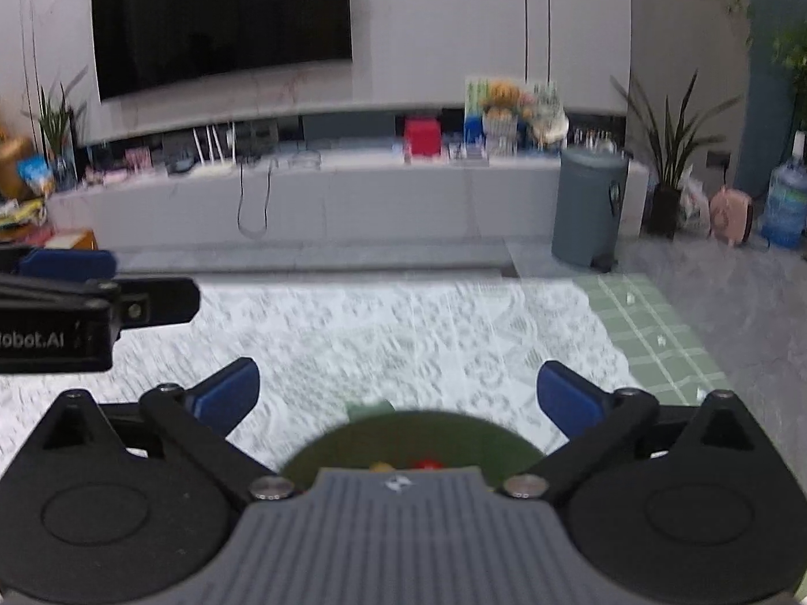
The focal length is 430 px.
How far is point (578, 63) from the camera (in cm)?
160.3
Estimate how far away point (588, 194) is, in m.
1.357
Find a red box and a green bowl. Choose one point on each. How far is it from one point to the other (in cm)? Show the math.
Red box: at (423, 133), depth ~ 164.2 cm
Green bowl: at (404, 438), depth ~ 30.1 cm
Offset in the image plane ~ 63.4 cm
Depth offset = 164.2 - 30.1 = 134.1 cm
Total distance = sqrt(offset in the image plane**2 + depth offset**2) = sqrt(63.4**2 + 134.1**2) = 148.3 cm
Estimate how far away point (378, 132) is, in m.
1.834
